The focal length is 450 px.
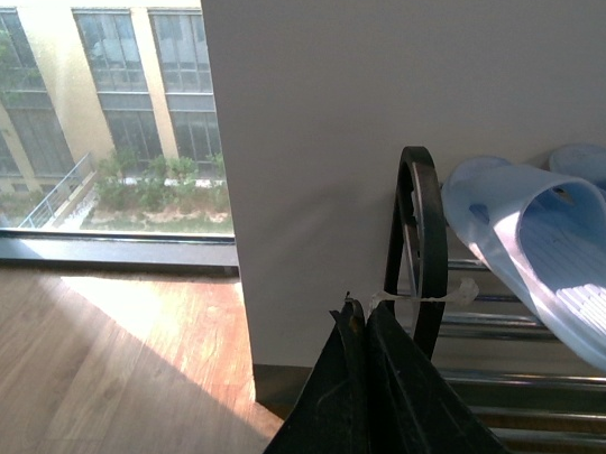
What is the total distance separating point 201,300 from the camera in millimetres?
947

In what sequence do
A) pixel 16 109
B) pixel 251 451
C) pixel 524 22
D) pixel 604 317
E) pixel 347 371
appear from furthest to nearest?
pixel 16 109, pixel 251 451, pixel 524 22, pixel 604 317, pixel 347 371

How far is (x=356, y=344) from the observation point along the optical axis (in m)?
0.081

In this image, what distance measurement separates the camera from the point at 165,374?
81.1cm

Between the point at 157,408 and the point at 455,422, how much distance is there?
796 millimetres

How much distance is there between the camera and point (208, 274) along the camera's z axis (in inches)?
39.90

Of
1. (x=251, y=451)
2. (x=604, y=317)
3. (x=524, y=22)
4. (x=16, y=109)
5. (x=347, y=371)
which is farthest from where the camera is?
(x=16, y=109)

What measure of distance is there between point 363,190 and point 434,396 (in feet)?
1.357

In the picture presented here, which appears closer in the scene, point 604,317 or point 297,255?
point 604,317

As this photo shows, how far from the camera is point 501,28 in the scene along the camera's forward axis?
1.203ft

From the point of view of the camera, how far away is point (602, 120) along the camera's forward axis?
16.14 inches

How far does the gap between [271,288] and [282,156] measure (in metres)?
0.195

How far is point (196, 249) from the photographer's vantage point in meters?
1.036

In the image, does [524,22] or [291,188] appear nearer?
[524,22]

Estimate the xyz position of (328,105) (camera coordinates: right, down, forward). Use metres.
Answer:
(0.024, -0.115, 0.422)

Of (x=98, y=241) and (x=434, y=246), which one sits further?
(x=98, y=241)

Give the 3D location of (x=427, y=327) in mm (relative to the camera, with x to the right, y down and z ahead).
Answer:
(89, 73, 320)

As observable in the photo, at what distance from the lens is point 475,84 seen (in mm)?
398

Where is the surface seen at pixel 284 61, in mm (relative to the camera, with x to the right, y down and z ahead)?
(-16, -149, 400)

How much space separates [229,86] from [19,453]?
0.677 meters

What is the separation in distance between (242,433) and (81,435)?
261 mm

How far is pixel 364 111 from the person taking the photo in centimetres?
42.2

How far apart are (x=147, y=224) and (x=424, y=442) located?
107.0cm
